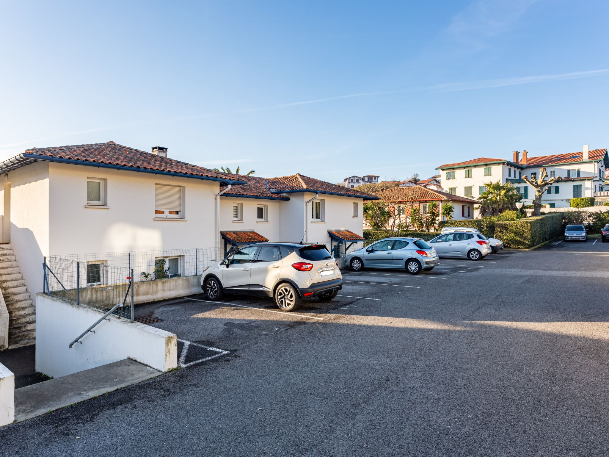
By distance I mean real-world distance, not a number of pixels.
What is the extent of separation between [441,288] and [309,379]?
27.5ft

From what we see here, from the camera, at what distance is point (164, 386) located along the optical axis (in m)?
5.00

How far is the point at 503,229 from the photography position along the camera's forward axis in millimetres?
30938

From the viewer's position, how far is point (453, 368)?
533 centimetres

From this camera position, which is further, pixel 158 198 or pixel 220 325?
pixel 158 198

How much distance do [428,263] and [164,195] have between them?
10530 mm

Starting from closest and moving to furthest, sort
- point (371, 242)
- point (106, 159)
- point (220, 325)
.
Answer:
point (220, 325) → point (106, 159) → point (371, 242)

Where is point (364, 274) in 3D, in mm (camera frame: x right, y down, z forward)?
(2492, 1908, 16328)

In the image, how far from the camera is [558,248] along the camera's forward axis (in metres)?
29.9

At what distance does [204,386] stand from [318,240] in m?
16.7

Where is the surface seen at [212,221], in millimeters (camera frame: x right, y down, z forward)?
(-3653, -290, 15555)

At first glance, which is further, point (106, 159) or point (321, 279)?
point (106, 159)

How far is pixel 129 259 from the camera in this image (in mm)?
10078

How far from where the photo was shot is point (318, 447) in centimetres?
347

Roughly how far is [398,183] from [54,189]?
66.6 m

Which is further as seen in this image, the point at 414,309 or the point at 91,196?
the point at 91,196

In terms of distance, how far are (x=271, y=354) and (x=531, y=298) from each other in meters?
7.78

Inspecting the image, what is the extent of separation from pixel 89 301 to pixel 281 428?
6269mm

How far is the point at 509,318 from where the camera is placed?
818cm

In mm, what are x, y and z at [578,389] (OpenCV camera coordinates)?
(3232, 1894, 4613)

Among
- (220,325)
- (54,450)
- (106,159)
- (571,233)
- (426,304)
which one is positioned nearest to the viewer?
(54,450)

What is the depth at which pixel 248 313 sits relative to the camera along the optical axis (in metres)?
9.10

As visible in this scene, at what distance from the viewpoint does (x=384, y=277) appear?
15.2 metres
